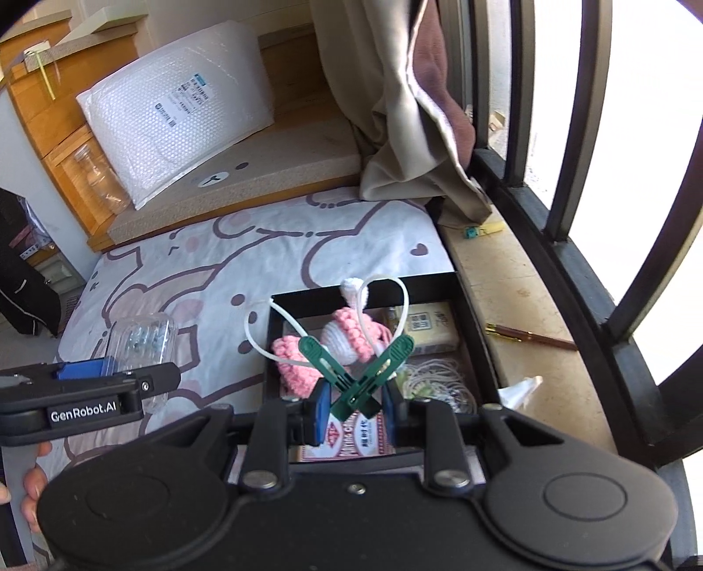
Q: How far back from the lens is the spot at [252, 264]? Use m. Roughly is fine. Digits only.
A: 0.47
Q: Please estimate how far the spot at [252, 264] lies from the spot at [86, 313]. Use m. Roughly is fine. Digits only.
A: 0.39
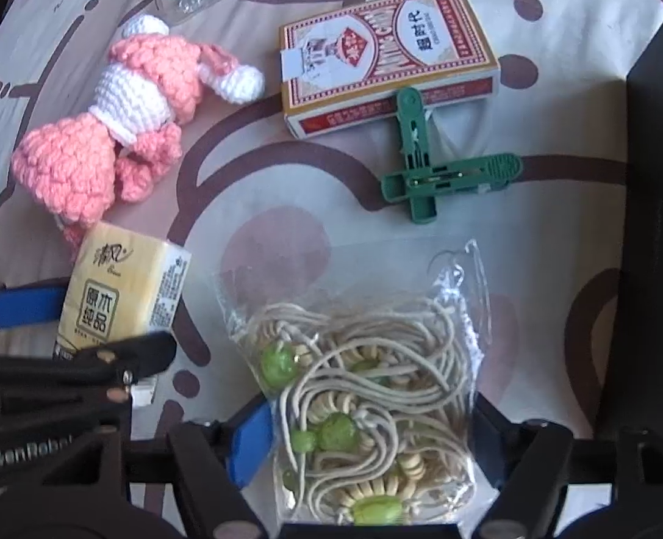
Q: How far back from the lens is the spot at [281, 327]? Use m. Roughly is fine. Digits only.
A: 0.14
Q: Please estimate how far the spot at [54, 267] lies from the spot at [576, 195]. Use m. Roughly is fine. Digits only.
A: 0.27
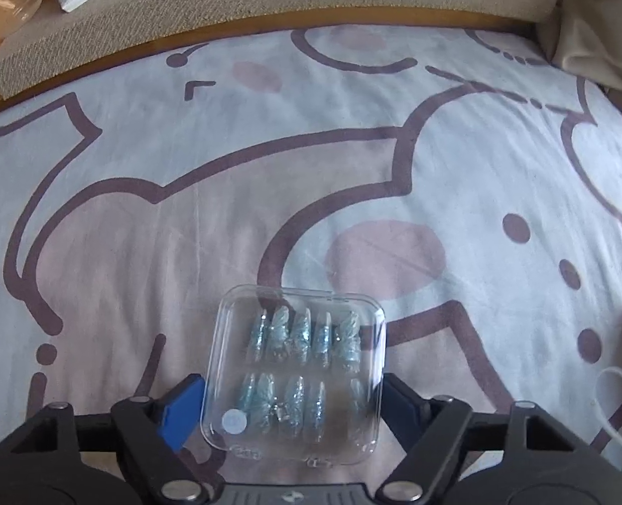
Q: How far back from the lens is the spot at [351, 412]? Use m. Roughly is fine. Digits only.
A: 0.14
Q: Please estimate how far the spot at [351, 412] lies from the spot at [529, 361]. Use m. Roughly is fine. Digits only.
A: 0.10
